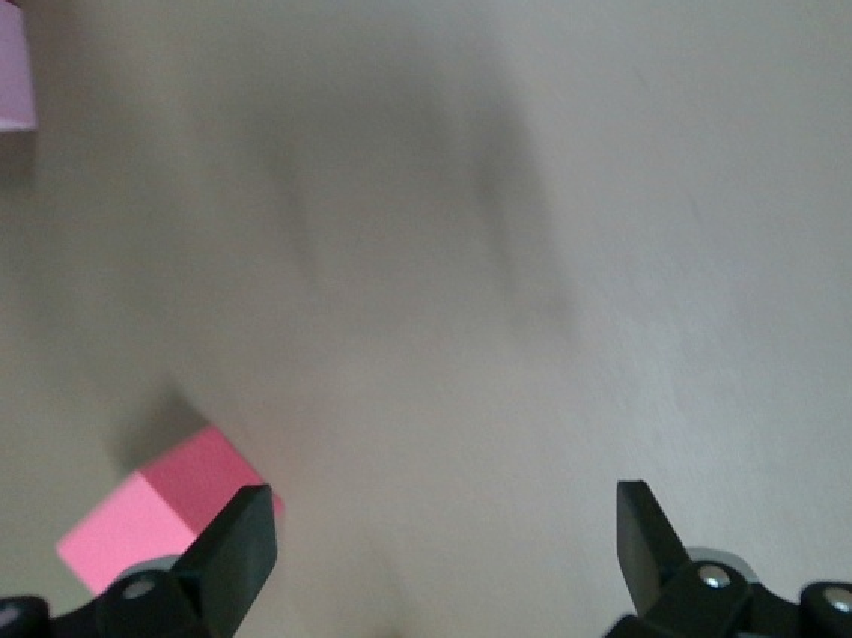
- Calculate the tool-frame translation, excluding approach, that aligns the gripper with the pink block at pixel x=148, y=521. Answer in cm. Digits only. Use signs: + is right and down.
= -13.9, 5.9
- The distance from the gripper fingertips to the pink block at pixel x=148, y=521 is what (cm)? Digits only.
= 17.6
